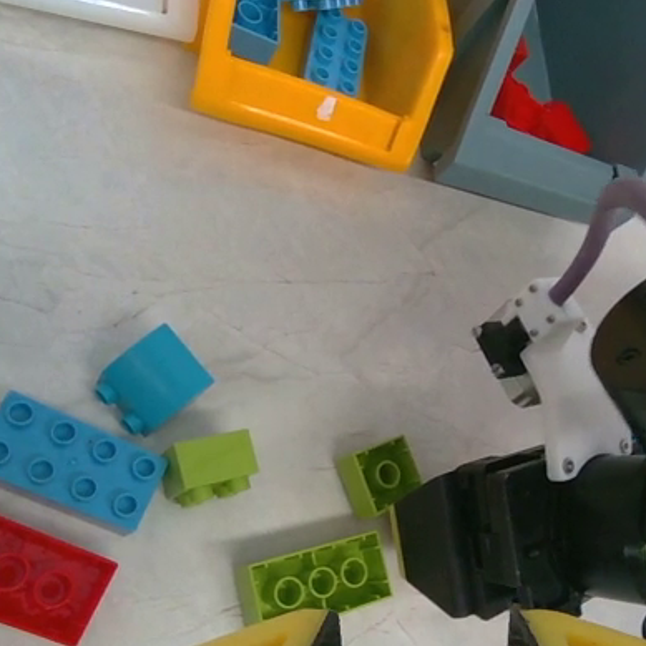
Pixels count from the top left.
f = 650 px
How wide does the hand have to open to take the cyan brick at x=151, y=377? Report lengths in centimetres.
3.9 cm

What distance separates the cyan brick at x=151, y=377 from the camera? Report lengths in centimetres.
26.3 cm

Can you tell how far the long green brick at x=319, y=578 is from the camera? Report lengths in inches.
11.5 in

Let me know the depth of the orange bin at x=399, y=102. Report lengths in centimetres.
36.0 cm

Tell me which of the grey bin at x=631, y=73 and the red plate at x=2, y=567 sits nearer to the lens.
the red plate

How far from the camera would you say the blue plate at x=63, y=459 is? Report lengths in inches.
9.6 in

